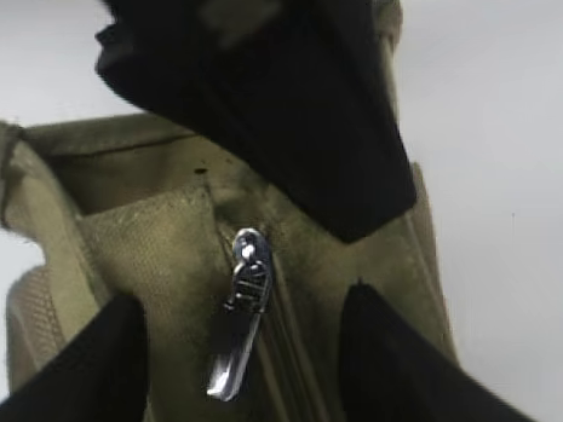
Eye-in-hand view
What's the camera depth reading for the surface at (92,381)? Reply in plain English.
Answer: The camera sees the surface at (92,381) at a depth of 8.4 centimeters.
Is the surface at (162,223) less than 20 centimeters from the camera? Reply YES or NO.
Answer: YES
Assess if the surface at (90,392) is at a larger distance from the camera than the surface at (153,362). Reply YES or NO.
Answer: NO
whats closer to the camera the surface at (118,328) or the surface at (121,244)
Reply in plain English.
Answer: In the depth comparison of the surface at (118,328) and the surface at (121,244), the closer one is the surface at (118,328).
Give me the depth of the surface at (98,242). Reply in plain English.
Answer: The surface at (98,242) lies at roughly 12.5 centimeters from the camera.
